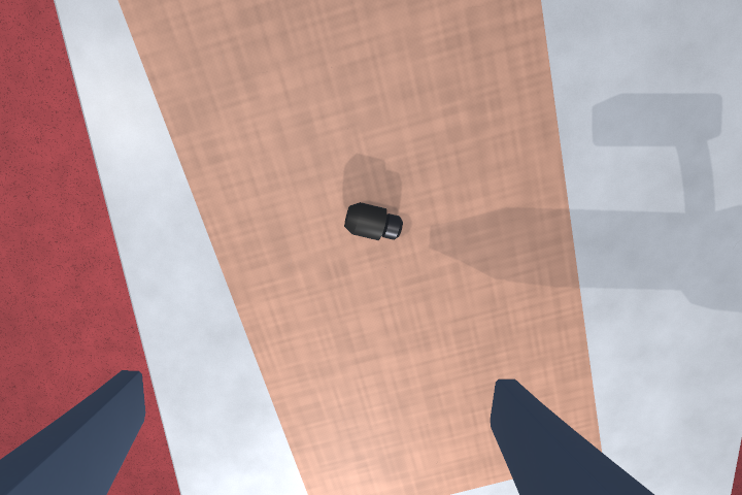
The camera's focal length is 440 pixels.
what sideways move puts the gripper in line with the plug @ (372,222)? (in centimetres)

3.4 centimetres right.

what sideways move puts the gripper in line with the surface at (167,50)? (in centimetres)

10.8 centimetres left.

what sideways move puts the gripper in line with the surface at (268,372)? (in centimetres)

5.0 centimetres left.

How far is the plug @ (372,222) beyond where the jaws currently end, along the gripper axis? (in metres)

0.204 metres.

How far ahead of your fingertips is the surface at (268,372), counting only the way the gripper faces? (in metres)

0.231 metres.

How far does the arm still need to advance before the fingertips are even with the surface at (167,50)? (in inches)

8.9 inches.

